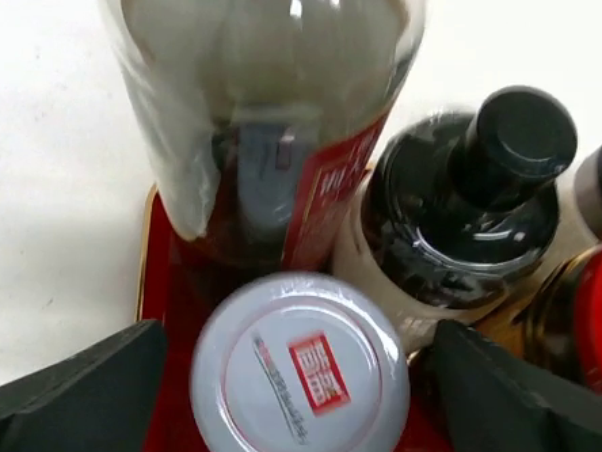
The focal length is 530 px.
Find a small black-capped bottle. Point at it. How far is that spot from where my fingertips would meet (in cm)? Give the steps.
Where the fingertips would meet: at (297, 332), depth ≈ 14.9 cm
Small black-capped bottle: at (461, 205), depth ≈ 14.3 cm
Ahead = object depth − fingertip depth = 14.3 − 14.9 = -0.6 cm
Right of the fingertips ≈ 4.5 cm
Down from the fingertips ≈ -3.5 cm
Distance = √(ahead² + right² + down²) = √((-0.6)² + 4.5² + (-3.5)²) = 5.7 cm
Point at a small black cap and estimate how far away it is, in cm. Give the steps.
Location: (521, 140)
Opposite edges: (474, 121), (551, 179)
Apparent size = √((551 − 474)² + (179 − 121)²) = 96 px
Actual size ≈ 2.2 cm
Distance = focal length × actual size ÷ apparent size = 530 × 2.2 ÷ 96 = 12.1 cm
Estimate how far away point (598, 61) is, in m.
0.331
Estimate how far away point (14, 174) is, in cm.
25.6
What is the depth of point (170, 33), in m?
0.095
